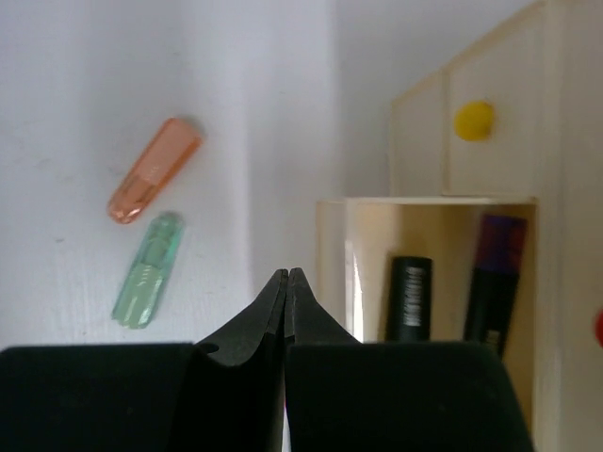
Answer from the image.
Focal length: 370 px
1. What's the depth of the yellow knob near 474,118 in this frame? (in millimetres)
~177 mm
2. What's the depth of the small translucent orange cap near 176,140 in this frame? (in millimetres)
~261 mm
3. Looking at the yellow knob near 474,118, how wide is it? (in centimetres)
~1.8 cm
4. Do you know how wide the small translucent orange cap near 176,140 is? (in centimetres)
~2.6 cm
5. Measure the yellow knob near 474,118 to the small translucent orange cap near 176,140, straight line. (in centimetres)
~19.1 cm
